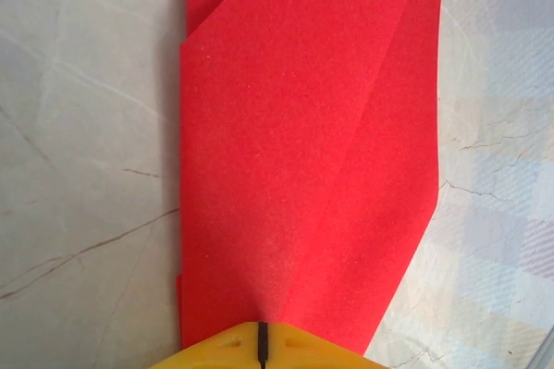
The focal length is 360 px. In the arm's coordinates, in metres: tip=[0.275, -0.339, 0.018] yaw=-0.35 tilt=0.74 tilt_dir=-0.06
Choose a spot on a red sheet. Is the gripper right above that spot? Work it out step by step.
Red sheet: at (309, 159)
Spot straight below the gripper: (255, 338)
Gap right in the picture: about 0.015 m
Gap up in the picture: about 0.046 m
Picture right, in the arm's axes = (cos(yaw), sin(yaw)) = (cos(-0.35), sin(-0.35)) = (0.939, -0.343)
Picture up, in the arm's axes = (-sin(yaw), cos(yaw)) = (0.343, 0.939)
Move = gap right * picture right + gap up * picture up = 0.015 * (0.939, -0.343) + 0.046 * (0.343, 0.939) = (0.030, 0.038) m
New position = tip + move = (0.275, -0.339) + (0.030, 0.038) = (0.305, -0.301) m
Length of the move = sqrt(0.030^2 + 0.038^2) = 0.048 m
Lined up (within 0.02 m)? 0.048 >= 0.02, so no
